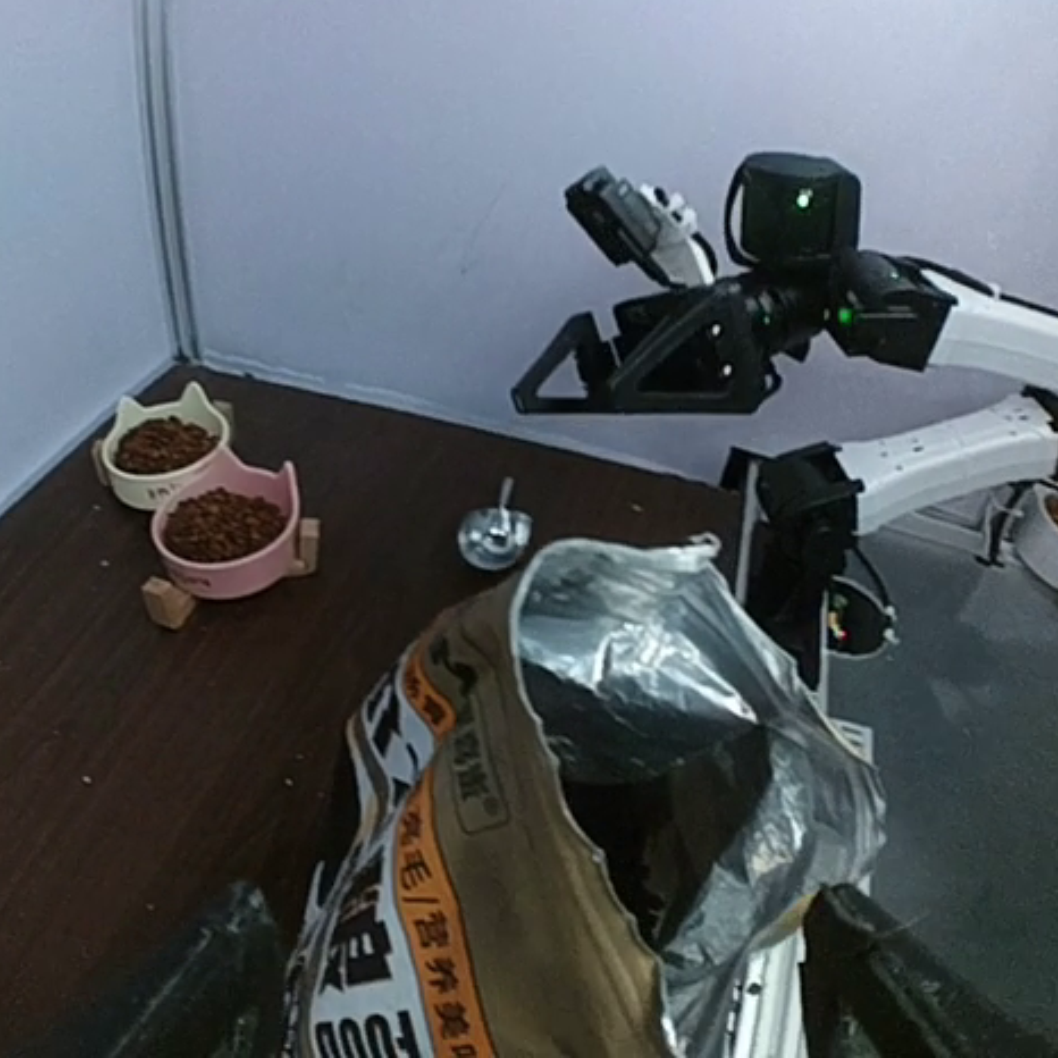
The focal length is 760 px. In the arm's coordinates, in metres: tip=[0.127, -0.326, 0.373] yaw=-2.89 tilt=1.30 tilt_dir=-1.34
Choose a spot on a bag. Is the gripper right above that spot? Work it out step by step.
Bag: pixel (598, 795)
Going straight down, the gripper lands: below the picture
Offset right in the picture ≈ 0.042 m
Offset up in the picture ≈ 0.145 m
Picture right, in the arm's axes = (cos(yaw), sin(yaw)) = (cos(-2.89), sin(-2.89)) = (-0.969, -0.249)
Picture up, in the arm's axes = (-sin(yaw), cos(yaw)) = (0.249, -0.969)
Move = offset right × picture right + offset up × picture up = 0.042 × (-0.969, -0.249) + 0.145 × (0.249, -0.969) = (-0.005, -0.151) m
Target = tip + move = (0.127, -0.326) + (-0.005, -0.151) = (0.122, -0.477) m
Distance to move = √((-0.005)² + (-0.151)²) = 0.151 m
Lined up (within 0.02 m)? 0.151 ≥ 0.02, so no
